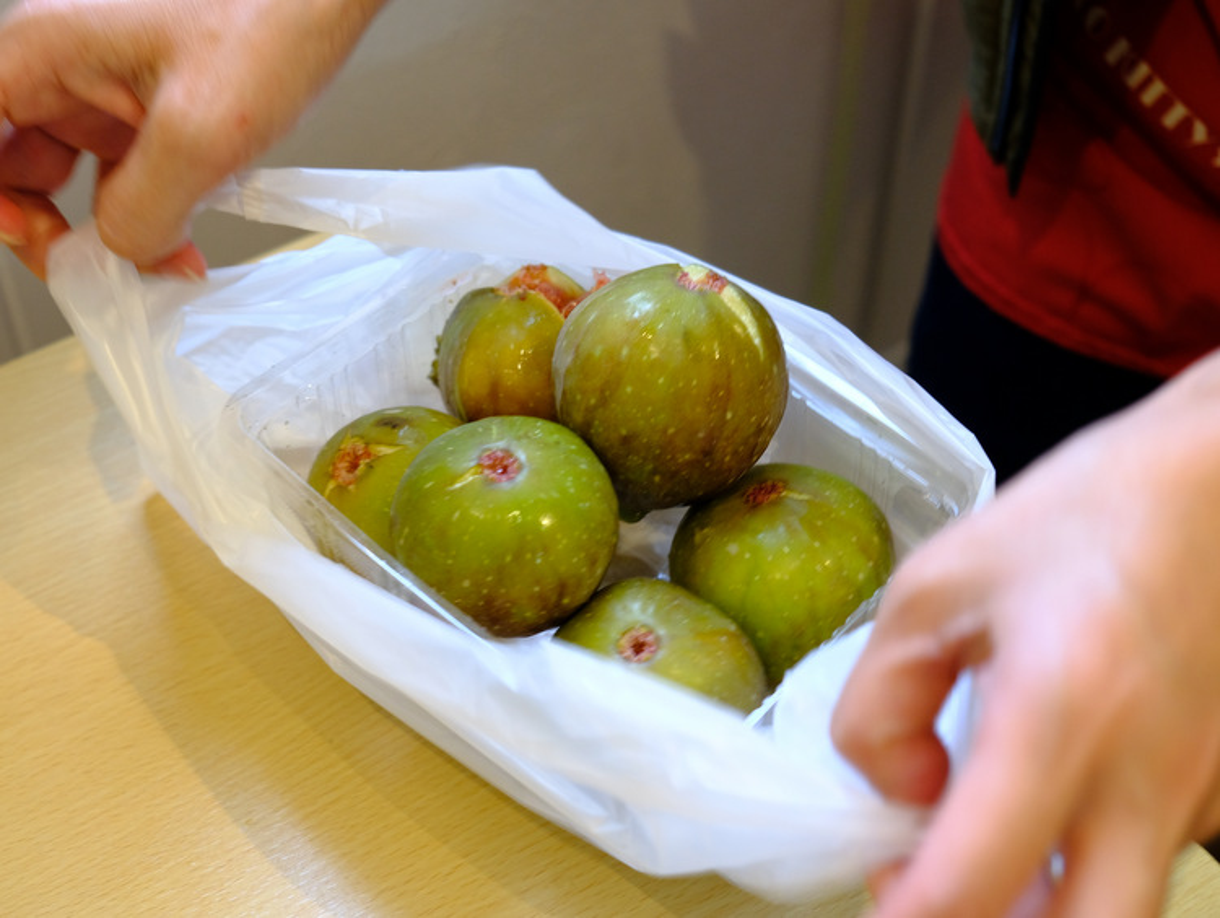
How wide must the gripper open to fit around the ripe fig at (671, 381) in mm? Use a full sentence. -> The breadth of the ripe fig at (671, 381) is about 53 mm.
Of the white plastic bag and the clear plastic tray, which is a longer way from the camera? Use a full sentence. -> Ranking the white plastic bag and the clear plastic tray by depth, the farther comes out as the clear plastic tray.
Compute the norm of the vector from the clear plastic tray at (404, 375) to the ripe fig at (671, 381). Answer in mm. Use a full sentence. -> The vector from the clear plastic tray at (404, 375) to the ripe fig at (671, 381) has a length of 110 mm.
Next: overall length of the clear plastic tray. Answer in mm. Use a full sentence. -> At its longest, the clear plastic tray measures roughly 190 mm.
